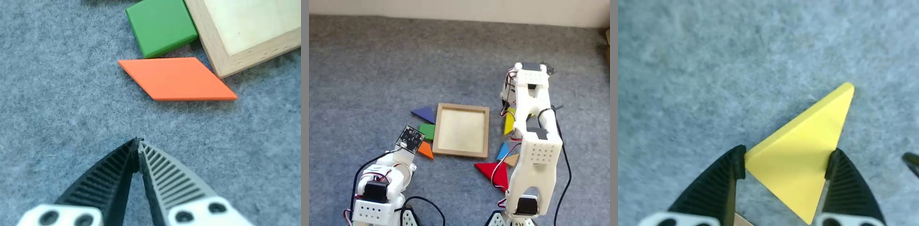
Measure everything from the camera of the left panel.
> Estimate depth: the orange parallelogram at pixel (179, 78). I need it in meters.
~0.125 m.
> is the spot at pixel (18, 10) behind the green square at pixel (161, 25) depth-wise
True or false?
True.
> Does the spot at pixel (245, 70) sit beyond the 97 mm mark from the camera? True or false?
True.
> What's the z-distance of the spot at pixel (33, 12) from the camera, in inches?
~6.3 in.
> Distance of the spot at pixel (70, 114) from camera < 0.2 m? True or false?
True.
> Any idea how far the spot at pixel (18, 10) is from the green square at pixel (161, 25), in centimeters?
~11.6 cm.
